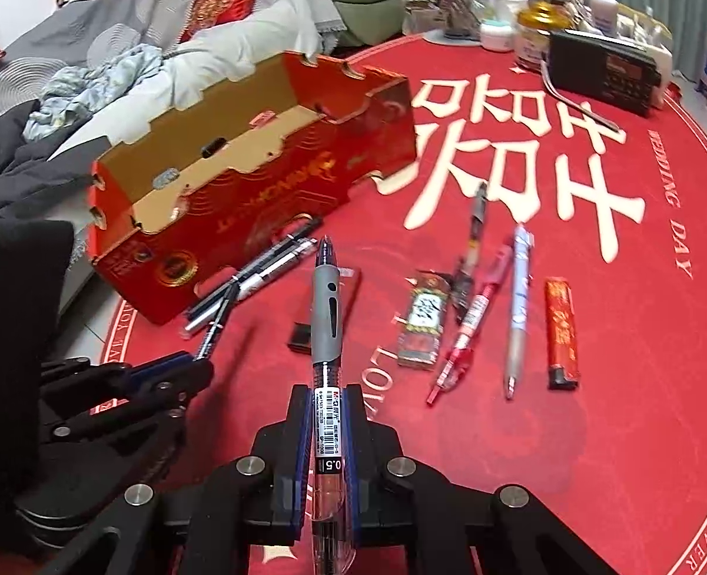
Prompt: The orange lighter at (561, 336) and the spot at (193, 19): which one is nearer to the camera?
Response: The orange lighter at (561, 336).

Prompt: How much farther off is the spot at (108, 306) than the spot at (607, 364)?
Response: 0.766 m.

Prompt: The open red cardboard box at (254, 206) — depth?
Response: 0.263 m.

Prompt: Find out if the grey-grip gel pen at (329, 312) is farther than 0.07 m from the camera
Response: Yes.

Prompt: Hey, which is nearer the camera, the spot at (45, 453) or the spot at (242, 309)?
Response: The spot at (45, 453).

